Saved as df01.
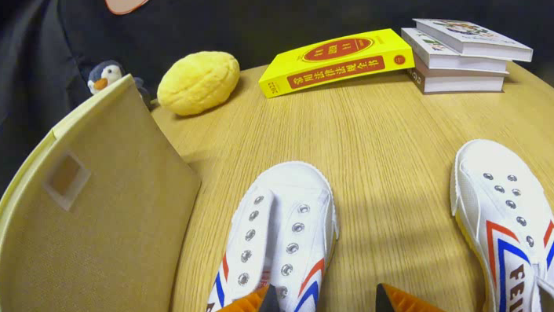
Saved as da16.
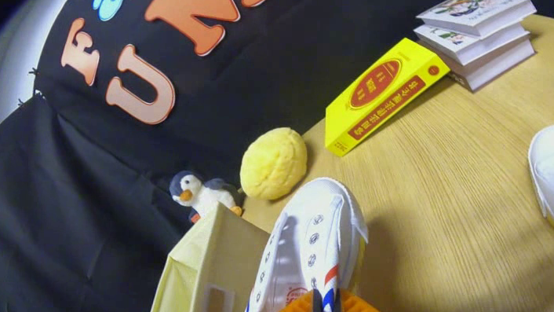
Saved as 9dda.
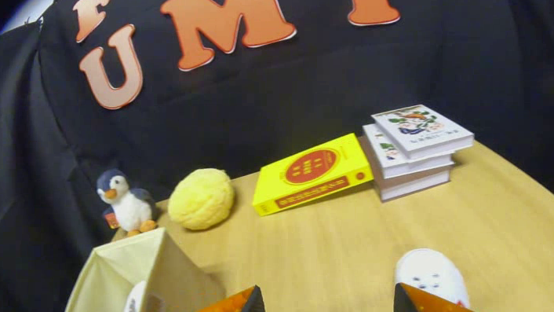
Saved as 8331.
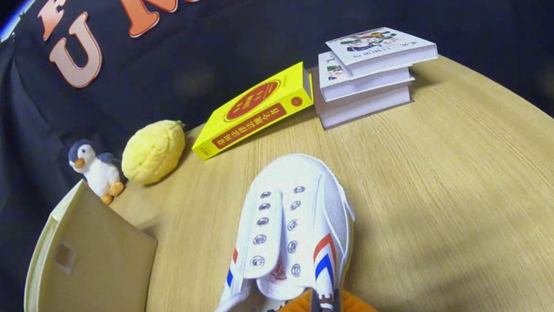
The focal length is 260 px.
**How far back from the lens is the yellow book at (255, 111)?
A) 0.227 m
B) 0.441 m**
B)

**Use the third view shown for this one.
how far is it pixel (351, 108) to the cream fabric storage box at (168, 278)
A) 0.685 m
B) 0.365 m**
A)

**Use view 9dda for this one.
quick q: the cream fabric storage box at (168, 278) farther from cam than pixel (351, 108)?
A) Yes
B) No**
B)

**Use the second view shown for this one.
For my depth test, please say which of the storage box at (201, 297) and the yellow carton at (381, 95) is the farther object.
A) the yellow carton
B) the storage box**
A)

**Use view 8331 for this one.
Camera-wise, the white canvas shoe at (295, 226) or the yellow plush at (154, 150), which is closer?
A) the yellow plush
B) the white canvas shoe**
B)

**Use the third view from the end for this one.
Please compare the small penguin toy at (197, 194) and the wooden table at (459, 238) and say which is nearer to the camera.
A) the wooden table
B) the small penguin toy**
A)

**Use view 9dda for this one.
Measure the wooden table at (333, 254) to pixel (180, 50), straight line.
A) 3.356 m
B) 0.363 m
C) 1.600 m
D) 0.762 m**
D)

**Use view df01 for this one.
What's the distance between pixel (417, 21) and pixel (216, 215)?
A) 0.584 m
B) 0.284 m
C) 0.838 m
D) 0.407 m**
A)

